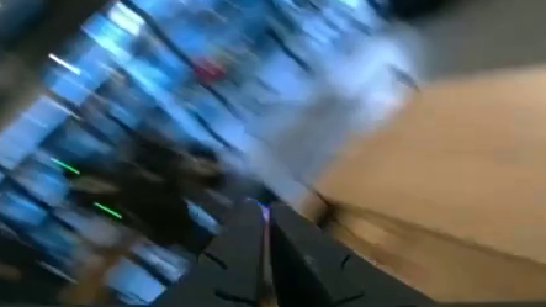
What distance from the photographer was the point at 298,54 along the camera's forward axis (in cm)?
340.1

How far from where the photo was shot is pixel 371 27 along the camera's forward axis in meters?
3.503

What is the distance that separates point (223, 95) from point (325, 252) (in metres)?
3.257

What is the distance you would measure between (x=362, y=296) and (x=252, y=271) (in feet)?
0.059

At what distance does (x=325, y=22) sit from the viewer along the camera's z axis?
3.411 metres

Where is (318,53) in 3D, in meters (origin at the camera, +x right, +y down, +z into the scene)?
(0.378, -0.844, 3.449)

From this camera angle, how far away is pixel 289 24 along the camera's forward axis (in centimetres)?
335.2

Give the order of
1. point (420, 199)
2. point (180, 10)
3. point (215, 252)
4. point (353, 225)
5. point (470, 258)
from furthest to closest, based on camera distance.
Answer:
1. point (180, 10)
2. point (353, 225)
3. point (470, 258)
4. point (420, 199)
5. point (215, 252)

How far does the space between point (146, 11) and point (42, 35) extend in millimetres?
788

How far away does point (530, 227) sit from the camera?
0.957ft

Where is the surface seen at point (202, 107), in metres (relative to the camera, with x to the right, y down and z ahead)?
(-0.573, -0.369, 3.227)

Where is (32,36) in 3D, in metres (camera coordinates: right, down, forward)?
(-1.782, -0.870, 2.816)

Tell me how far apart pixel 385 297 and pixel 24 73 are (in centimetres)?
338.8

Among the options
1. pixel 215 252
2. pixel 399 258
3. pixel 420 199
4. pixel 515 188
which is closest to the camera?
pixel 215 252

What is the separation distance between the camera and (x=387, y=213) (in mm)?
401

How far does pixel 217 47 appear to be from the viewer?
10.579ft

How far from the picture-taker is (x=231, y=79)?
3.279m

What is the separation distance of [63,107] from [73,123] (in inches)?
5.41

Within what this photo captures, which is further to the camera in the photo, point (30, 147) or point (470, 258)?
point (30, 147)

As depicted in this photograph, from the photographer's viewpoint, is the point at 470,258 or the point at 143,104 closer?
the point at 470,258

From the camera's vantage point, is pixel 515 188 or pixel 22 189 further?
pixel 22 189

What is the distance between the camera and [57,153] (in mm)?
2894

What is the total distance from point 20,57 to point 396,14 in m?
2.977
